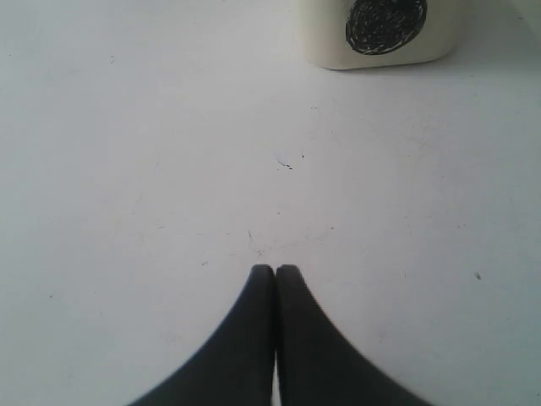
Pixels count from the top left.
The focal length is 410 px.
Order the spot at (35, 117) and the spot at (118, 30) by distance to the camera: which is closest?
Closer: the spot at (35, 117)
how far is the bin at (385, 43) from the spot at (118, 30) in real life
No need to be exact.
Roughly 32 centimetres.
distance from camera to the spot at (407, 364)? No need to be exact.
The depth is 21 centimetres.
